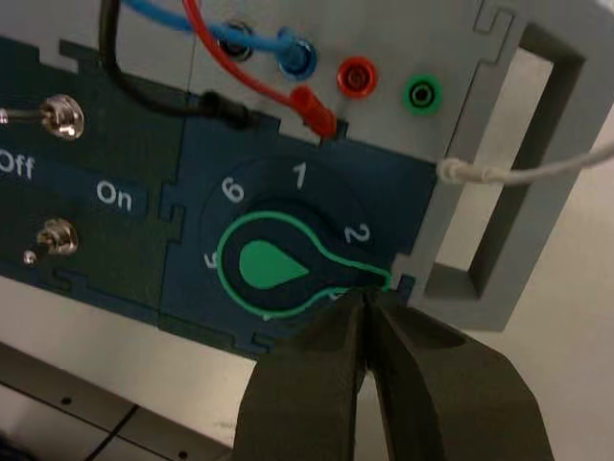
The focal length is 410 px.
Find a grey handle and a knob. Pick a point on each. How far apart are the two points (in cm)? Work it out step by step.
Grey handle: at (506, 196), depth ≈ 16.4 cm
Knob: at (272, 266), depth ≈ 14.7 cm
Offset in the image plane ≈ 9.5 cm
Depth offset = 16.4 - 14.7 = 1.7 cm
Straight-line distance = sqrt(offset in the image plane^2 + depth offset^2) = sqrt(9.5^2 + 1.7^2) = 9.7 cm
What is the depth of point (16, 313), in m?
0.31
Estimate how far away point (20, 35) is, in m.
0.15
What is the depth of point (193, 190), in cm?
16.5
